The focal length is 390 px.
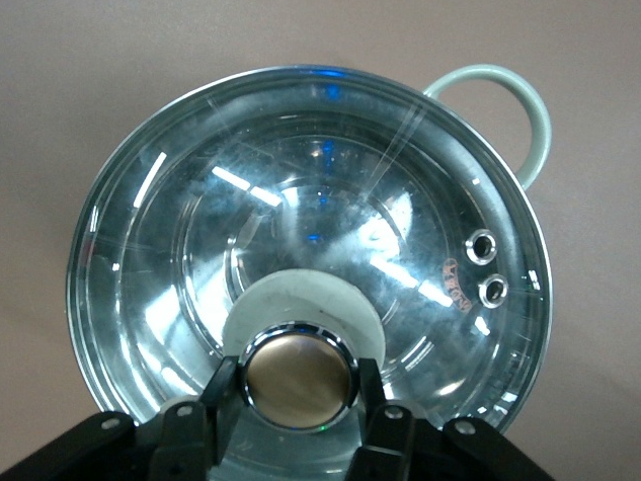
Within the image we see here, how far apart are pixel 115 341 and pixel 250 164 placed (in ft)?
0.408

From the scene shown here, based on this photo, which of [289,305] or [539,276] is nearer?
[289,305]

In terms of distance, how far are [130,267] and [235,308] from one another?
82 millimetres

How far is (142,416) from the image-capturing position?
0.708 ft

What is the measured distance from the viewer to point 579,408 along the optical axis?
0.346 meters

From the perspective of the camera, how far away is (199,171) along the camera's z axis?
8.49 inches

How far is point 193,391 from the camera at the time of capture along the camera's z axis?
0.765 feet

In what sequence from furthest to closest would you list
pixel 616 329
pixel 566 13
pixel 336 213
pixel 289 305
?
pixel 616 329 > pixel 566 13 > pixel 336 213 > pixel 289 305

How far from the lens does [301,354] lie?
0.149 metres

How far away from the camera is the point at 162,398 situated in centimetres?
22.4

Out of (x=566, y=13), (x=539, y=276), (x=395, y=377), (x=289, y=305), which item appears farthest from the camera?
(x=566, y=13)

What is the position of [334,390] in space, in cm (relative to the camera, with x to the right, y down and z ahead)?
(0.5, 5.7, 14.9)

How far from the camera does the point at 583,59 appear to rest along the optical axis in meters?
0.292

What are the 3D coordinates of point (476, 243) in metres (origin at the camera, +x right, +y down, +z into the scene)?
(0.083, 0.002, 0.208)

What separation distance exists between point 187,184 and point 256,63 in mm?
134

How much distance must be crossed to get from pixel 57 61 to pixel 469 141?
0.308m

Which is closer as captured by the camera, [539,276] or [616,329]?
[539,276]

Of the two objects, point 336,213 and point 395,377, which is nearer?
point 395,377

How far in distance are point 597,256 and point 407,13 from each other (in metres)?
0.248

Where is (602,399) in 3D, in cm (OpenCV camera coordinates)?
(25.2, 14.2, 34.5)

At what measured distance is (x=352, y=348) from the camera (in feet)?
0.507

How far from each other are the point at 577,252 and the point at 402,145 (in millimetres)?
215

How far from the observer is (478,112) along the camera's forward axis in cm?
30.2
